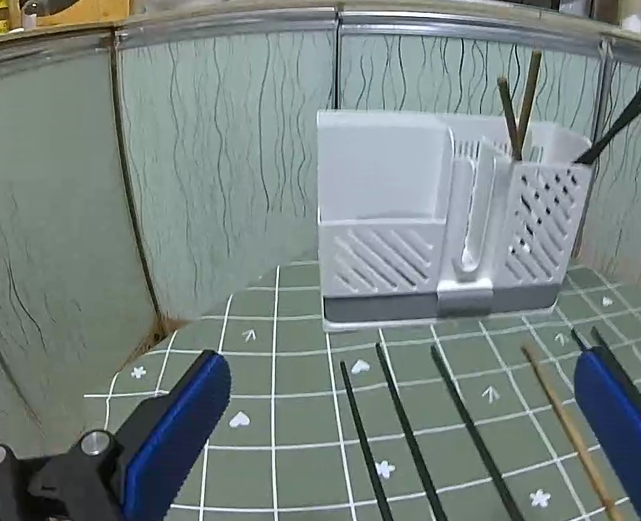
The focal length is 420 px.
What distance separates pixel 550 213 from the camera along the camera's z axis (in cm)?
32.4

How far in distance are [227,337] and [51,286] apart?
0.456 m

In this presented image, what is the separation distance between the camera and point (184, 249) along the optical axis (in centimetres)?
87.1

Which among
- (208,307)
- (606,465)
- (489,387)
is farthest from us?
(208,307)

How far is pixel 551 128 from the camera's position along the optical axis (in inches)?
14.17

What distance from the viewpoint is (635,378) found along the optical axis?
28.6 centimetres

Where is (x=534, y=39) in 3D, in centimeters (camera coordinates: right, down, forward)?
(32.6, -35.3, 53.3)

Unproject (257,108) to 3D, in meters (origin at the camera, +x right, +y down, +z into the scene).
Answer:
(-0.116, -0.259, 0.687)

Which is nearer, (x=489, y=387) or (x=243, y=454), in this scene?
(x=243, y=454)

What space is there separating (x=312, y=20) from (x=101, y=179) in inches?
19.43

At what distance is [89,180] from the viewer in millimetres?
702

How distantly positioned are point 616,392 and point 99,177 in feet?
2.792

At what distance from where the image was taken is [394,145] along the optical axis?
0.317m

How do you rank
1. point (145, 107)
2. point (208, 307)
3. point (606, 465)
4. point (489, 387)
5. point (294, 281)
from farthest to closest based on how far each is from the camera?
point (208, 307)
point (145, 107)
point (294, 281)
point (489, 387)
point (606, 465)

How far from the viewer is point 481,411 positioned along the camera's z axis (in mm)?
287

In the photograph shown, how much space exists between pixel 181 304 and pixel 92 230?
0.988 ft

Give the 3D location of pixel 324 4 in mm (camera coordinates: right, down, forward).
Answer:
(-10, -408, 584)

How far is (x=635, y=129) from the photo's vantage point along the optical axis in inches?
21.33

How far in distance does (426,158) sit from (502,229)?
9.2 cm

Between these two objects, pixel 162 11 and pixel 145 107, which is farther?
pixel 145 107

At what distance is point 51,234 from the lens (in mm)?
614

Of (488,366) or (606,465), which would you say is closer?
(606,465)

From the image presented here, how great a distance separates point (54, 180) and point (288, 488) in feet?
2.073
